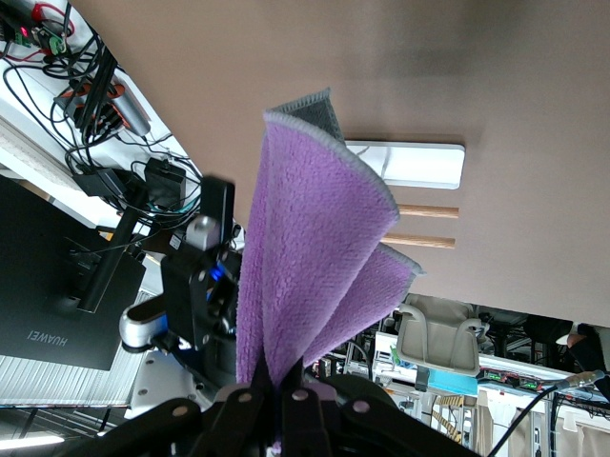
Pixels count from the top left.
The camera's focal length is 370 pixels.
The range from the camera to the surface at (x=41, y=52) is 52 centimetres.
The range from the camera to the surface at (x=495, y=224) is 63 centimetres.
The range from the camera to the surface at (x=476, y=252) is 74 centimetres.
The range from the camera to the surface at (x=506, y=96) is 40 centimetres.
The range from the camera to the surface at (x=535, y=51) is 35 centimetres.
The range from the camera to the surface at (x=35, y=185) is 106 centimetres.
